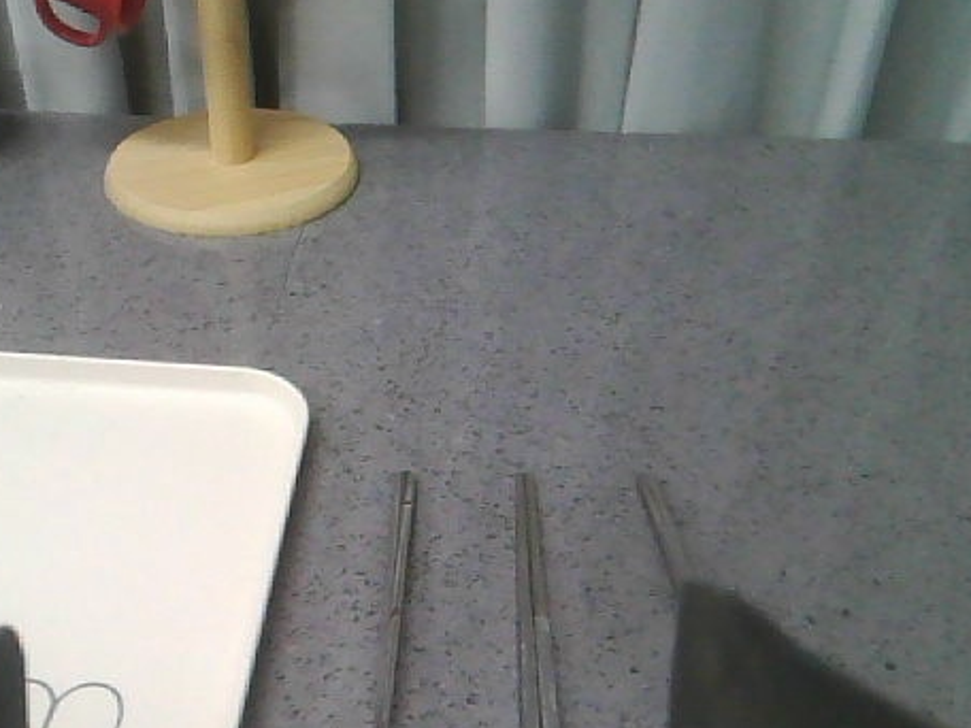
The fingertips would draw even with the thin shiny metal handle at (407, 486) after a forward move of 27.4 centimeters.
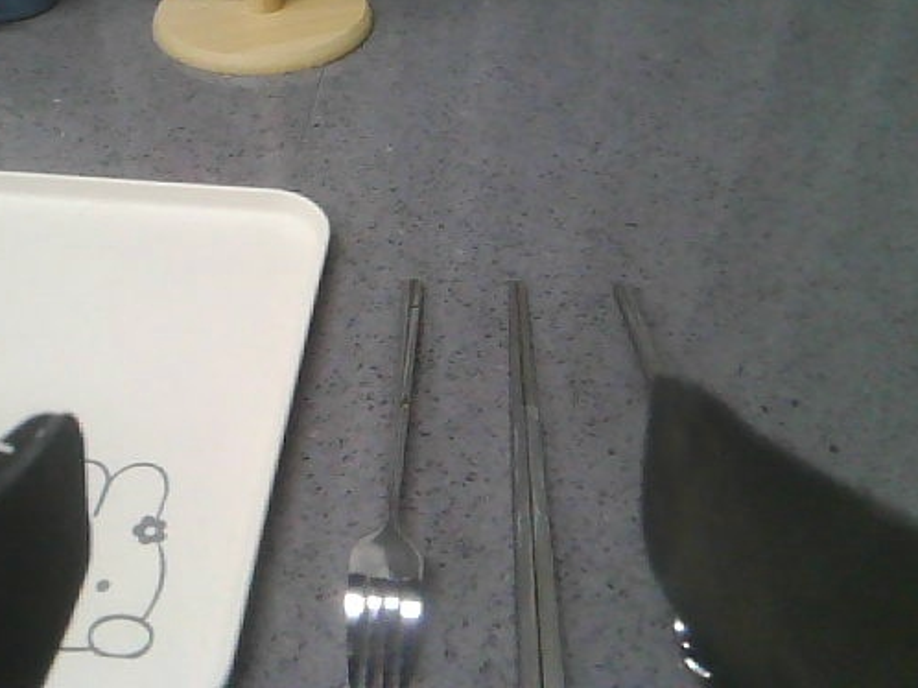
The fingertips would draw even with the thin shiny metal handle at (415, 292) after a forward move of 27.3 centimeters.
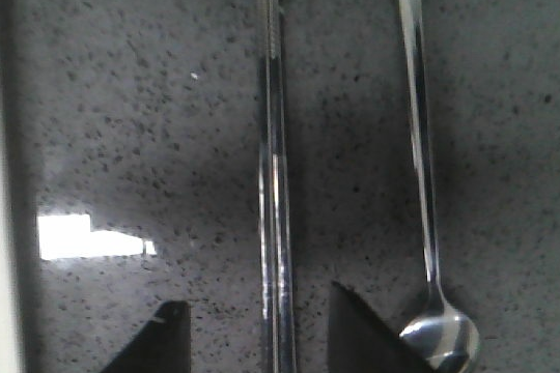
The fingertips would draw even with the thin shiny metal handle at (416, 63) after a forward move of 9.4 centimeters.
